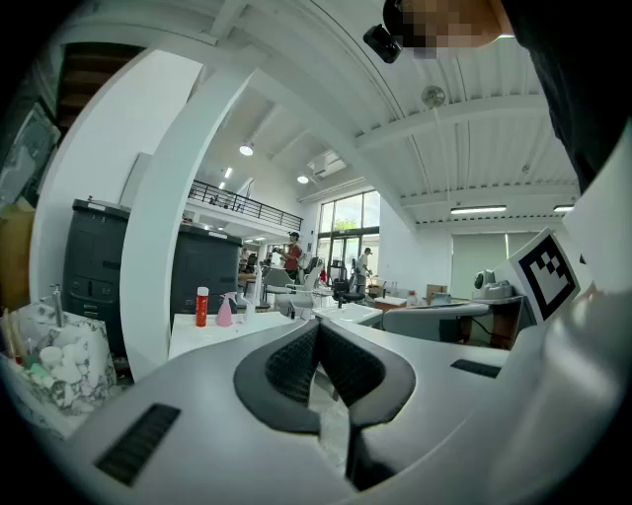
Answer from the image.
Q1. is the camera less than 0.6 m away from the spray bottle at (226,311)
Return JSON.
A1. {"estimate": false}

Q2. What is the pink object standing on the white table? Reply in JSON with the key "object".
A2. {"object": "spray bottle"}

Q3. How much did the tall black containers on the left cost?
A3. The photo doesn't show what they cost, so I can't tell.

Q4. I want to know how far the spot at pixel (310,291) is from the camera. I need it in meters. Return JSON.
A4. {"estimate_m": 1.86}

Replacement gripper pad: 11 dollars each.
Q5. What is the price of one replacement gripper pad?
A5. One replacement gripper pad costs 11 dollars.

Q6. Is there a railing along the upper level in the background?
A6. Yes, there is.

